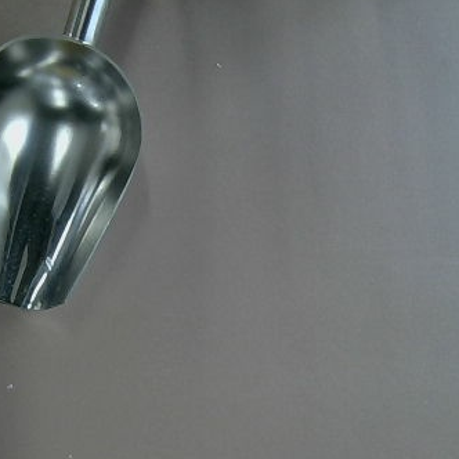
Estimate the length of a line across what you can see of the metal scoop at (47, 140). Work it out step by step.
Actual size ≈ 14.4 cm
Opposite edges: (37, 308), (54, 37)
Size in pixels = √((54 - 37)² + (308 - 37)²) = 272 px
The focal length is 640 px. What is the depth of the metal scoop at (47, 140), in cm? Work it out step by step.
Distance from the camera = focal length · actual size / size in pixels = 640 · 14.4 / 272 = 33.9 cm
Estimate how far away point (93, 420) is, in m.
0.377
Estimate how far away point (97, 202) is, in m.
0.354
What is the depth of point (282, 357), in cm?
38.6
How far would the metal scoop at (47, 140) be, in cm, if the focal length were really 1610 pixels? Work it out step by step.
Distance from the camera = focal length · actual size / size in pixels = 1610 · 14.4 / 272 = 85.2 cm
